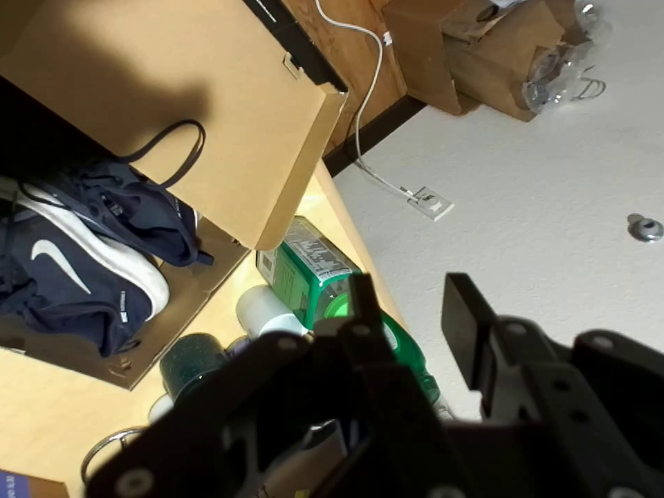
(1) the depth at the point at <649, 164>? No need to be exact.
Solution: 1.2 m or so.
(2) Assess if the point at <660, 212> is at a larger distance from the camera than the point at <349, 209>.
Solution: Nope.
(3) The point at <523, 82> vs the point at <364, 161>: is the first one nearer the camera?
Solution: Yep.
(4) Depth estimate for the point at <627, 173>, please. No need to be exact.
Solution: Somewhere near 1.2 m.
